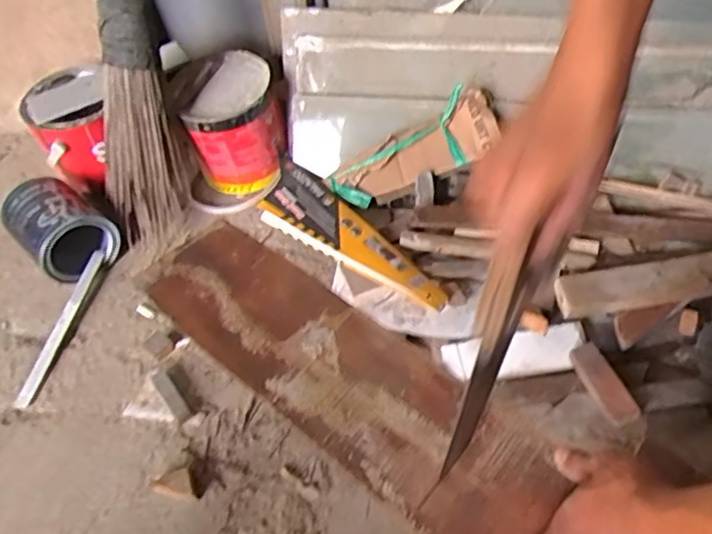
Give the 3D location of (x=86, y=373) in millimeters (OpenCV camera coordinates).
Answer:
(-345, 136, 799)

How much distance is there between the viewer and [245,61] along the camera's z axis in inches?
35.94

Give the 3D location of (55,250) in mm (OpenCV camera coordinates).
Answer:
(-394, -22, 823)

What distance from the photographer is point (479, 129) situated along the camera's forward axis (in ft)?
2.766

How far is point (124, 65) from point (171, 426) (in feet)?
1.475

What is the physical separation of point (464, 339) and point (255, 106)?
44.2 cm

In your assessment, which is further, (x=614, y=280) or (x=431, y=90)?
(x=431, y=90)

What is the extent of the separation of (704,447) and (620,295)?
19.9cm

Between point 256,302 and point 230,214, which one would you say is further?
point 230,214

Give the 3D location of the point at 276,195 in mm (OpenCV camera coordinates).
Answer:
(-115, -103, 889)

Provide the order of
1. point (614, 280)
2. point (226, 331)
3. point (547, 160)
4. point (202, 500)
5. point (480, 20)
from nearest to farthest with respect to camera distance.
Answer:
point (547, 160)
point (226, 331)
point (202, 500)
point (614, 280)
point (480, 20)

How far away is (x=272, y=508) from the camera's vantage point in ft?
2.219

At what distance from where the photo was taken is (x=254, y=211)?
94.5cm

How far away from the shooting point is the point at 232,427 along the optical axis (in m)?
0.733

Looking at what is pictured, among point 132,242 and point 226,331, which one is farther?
point 132,242

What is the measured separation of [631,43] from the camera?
0.300 meters

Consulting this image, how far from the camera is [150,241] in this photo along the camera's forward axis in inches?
36.40

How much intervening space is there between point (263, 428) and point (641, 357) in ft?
1.535

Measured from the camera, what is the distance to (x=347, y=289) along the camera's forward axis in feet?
2.719

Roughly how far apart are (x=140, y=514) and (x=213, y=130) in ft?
1.660

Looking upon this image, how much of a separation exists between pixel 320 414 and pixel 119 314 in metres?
0.479

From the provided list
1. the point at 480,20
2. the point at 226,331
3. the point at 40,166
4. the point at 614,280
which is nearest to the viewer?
the point at 226,331

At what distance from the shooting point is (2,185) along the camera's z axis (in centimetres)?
103.6
